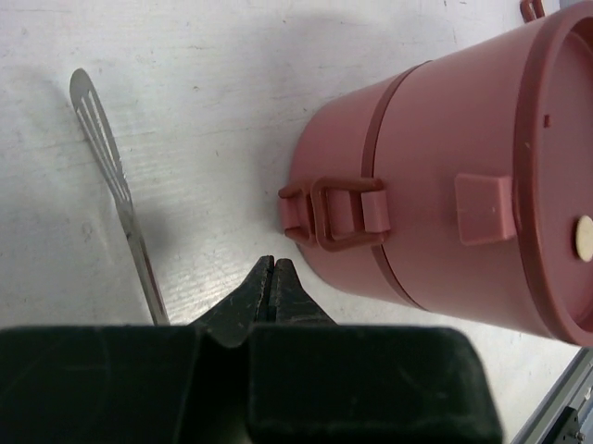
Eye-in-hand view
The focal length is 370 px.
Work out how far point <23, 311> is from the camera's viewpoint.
15.1 cm.
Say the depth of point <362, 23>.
26.4 cm.
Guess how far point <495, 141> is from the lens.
12.4 cm.
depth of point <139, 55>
17.6 cm.
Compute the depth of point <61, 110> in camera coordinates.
15.8 cm.
